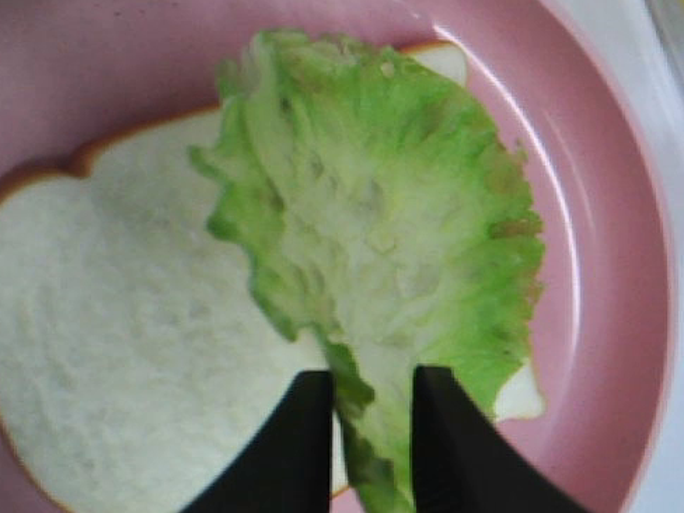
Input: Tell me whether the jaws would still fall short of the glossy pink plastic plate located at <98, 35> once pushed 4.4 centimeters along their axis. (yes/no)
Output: Yes.
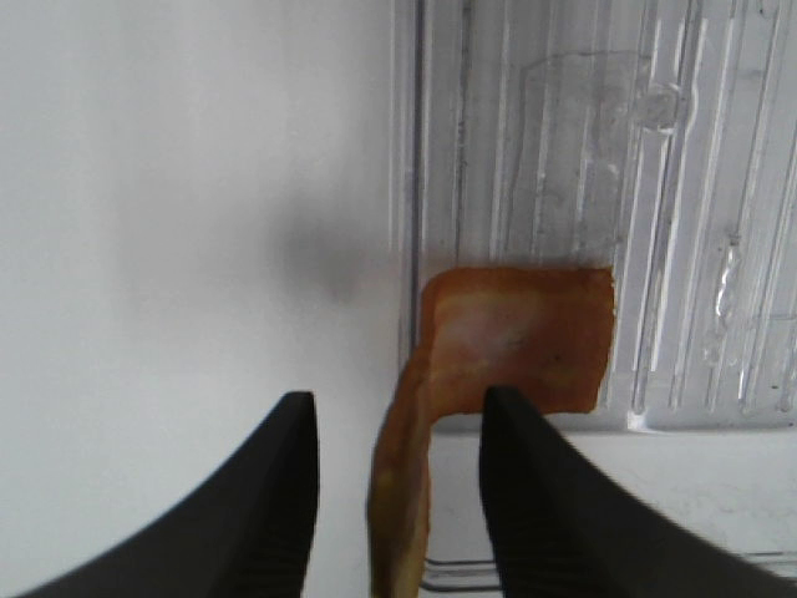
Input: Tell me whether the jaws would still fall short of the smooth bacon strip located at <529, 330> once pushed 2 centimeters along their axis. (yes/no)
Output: Yes.
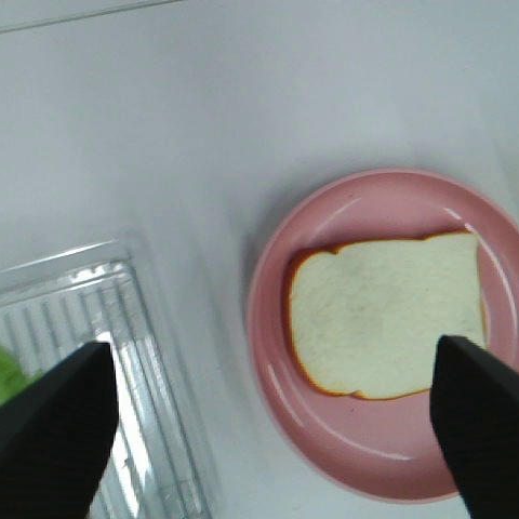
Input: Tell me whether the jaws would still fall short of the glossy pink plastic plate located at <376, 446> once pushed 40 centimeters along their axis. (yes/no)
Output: No.
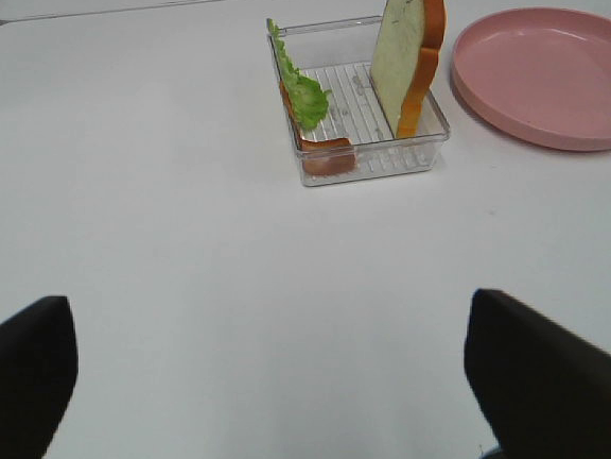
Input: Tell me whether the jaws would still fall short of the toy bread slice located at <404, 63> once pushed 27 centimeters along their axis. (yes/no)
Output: Yes.
